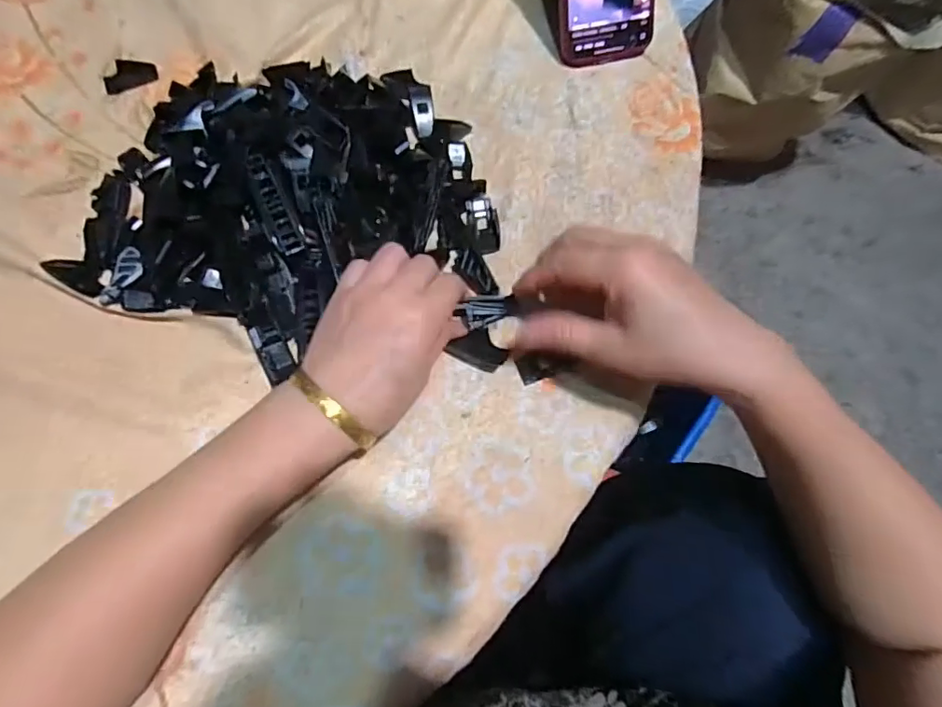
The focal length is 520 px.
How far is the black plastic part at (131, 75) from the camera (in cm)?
43.1
